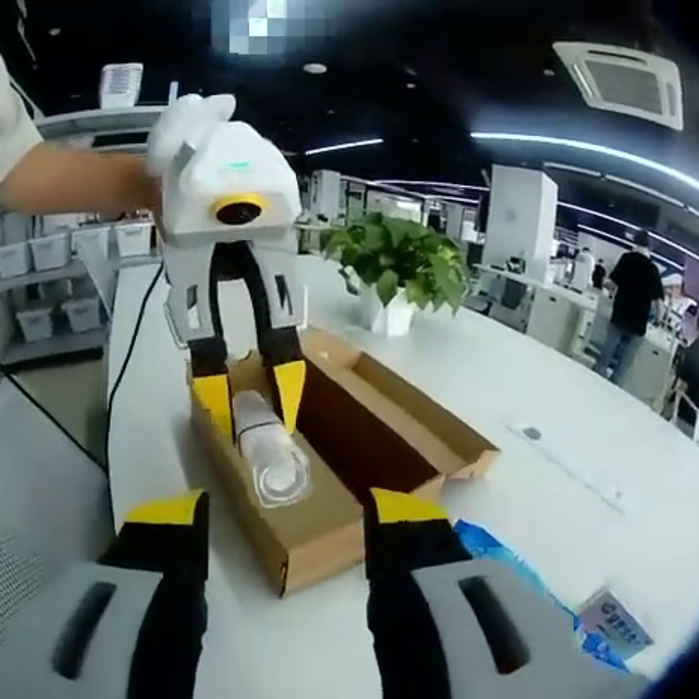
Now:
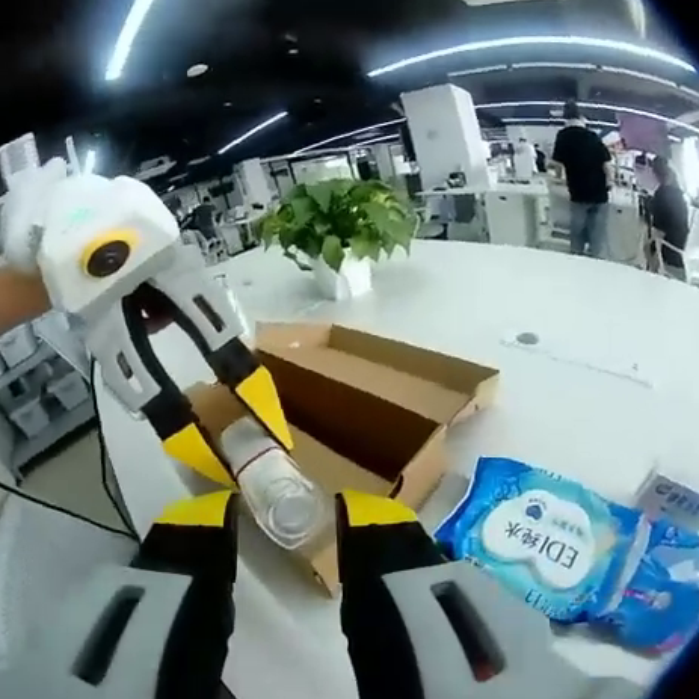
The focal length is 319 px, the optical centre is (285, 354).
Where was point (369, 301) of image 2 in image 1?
[401, 343]
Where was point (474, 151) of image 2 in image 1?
[542, 245]
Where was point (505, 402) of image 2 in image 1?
[495, 479]
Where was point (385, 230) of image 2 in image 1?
[441, 285]
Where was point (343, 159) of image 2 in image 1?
[417, 204]
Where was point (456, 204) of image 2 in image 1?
[506, 288]
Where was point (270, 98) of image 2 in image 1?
[371, 122]
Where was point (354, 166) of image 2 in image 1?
[425, 215]
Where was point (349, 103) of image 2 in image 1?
[442, 154]
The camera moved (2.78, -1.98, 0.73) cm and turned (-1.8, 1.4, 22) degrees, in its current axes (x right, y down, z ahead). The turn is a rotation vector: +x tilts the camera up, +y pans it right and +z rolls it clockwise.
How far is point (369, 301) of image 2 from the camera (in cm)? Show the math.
Match in image 1: (401, 343)
Lens distortion: small
With the camera's turn undone = (401, 343) rotated by (1.8, -1.4, -22) degrees = (378, 292)
Disparity in x = 378 - 369 = 9 px, too small to triangulate
Depth by eye ~ 71.5 cm
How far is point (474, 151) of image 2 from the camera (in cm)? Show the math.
Match in image 1: (542, 245)
Lens distortion: too large to triangulate
Depth by eye ~ 367.7 cm
